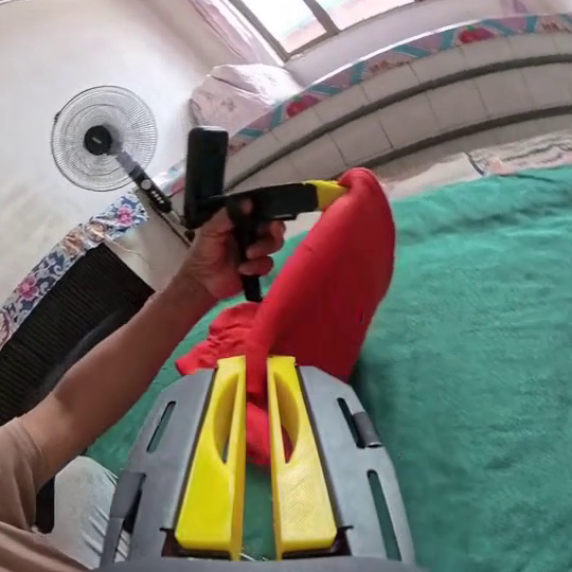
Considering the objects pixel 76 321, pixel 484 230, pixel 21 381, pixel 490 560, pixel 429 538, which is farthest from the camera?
pixel 76 321

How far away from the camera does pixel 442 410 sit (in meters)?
0.408

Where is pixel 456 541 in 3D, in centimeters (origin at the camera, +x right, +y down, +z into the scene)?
(23.0, 30.1, 24.5)

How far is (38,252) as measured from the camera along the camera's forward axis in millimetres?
1733

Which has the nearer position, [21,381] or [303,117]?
[21,381]

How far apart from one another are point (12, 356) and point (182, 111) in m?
3.389

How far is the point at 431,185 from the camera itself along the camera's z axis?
99.7 centimetres

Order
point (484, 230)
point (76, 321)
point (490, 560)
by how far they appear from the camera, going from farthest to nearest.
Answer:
point (76, 321) → point (484, 230) → point (490, 560)

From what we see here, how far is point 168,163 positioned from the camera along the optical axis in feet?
10.105

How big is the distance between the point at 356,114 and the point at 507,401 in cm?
189.8

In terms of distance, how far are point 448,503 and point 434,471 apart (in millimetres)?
53

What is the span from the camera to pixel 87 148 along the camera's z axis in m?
1.589

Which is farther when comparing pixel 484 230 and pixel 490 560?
pixel 484 230

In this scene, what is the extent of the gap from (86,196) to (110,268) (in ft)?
2.347

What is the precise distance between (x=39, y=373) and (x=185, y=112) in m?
3.448

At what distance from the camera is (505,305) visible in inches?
19.10

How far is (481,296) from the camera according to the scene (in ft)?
1.753

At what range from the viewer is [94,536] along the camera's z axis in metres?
0.508

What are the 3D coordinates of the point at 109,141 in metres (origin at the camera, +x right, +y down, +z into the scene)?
(-1.066, -0.983, 1.626)

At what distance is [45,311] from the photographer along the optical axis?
154.7cm

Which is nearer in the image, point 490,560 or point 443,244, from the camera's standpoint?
point 490,560

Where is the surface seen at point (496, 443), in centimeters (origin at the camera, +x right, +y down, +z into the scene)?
(30.5, 19.8, 32.0)

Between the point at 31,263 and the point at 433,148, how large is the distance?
2806mm
